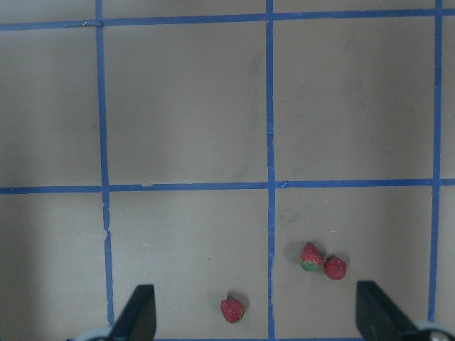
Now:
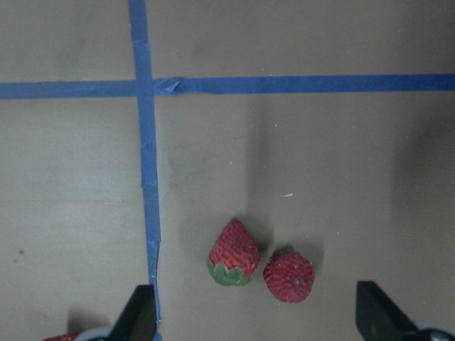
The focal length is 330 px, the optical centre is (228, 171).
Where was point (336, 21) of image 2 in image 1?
[350, 159]
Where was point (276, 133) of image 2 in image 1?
[327, 204]
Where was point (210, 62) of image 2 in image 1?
[299, 175]
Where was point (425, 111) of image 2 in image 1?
[390, 194]
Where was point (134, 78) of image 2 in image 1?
[267, 181]
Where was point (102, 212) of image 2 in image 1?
[249, 239]
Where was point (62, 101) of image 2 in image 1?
[236, 190]
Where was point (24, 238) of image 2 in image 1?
[211, 252]
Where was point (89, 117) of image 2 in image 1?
[247, 197]
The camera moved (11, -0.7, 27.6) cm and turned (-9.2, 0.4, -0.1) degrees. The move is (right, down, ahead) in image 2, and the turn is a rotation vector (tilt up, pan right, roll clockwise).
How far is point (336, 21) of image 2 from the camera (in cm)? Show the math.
Match in image 1: (350, 159)
Lens distortion: small
With the camera's turn undone = (350, 159) rotated by (9.2, -0.4, 0.1) degrees = (350, 105)
Shift in y = 105 − 21 = 84 px
Pixels from centre = 105 − 171 = -66 px
Depth = (focal length × move down − pixels from centre × move ahead) ÷ shift = (330 × (-0.7) − (-66) × 27.6) ÷ 84 = (-231 − (-1821.6)) ÷ 84 = 1590.6 ÷ 84 = 18.9 cm
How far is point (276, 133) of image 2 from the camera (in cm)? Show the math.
Match in image 1: (327, 204)
Lens distortion: small
With the camera's turn undone = (327, 204) rotated by (9.2, -0.4, 0.1) degrees = (324, 151)
Shift in x = 324 − 276 = 48 px
Pixels from centre = 324 − 228 = 96 px
Depth = (focal length × move right − pixels from centre × move ahead) ÷ shift = (330 × 11 − 96 × 27.6) ÷ 48 = (3630 − 2649.6) ÷ 48 = 980.4 ÷ 48 = 20.4 cm
